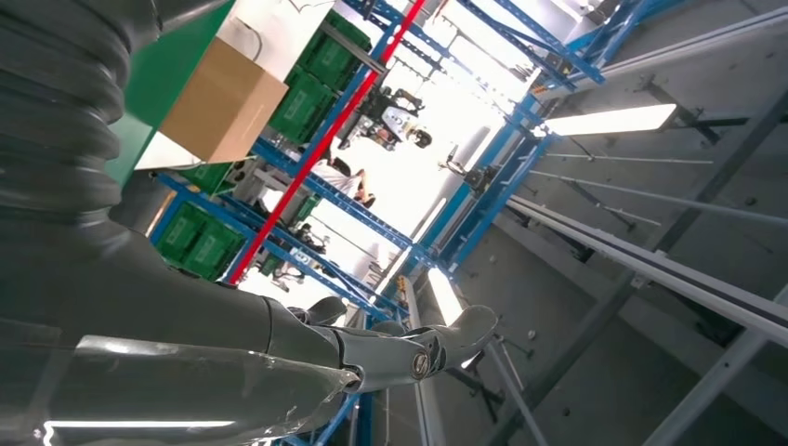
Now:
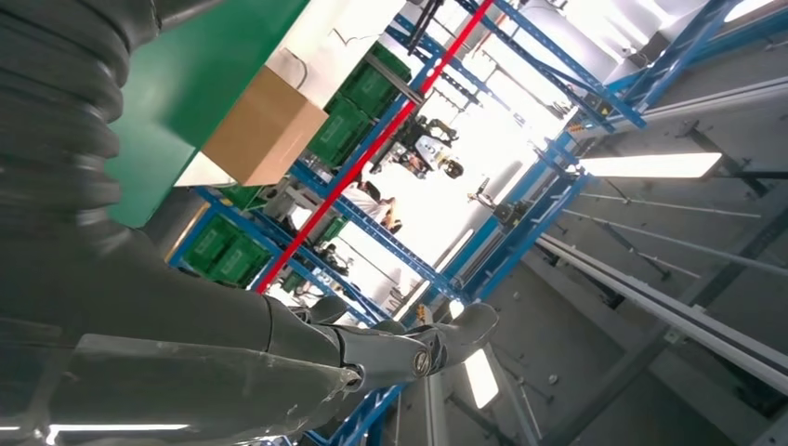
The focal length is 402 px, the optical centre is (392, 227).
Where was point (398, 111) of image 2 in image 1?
[361, 82]
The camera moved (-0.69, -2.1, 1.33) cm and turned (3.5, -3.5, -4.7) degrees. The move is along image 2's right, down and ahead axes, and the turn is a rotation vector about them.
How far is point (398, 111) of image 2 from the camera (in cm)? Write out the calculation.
In image 1: (361, 82)
Lens distortion: small
Corrected for the turn = (361, 82) rotated by (-3.5, 3.5, 4.7) degrees = (397, 108)
Parallax in y = 108 - 111 = -3 px, too small to triangulate
Depth: about 226.2 cm
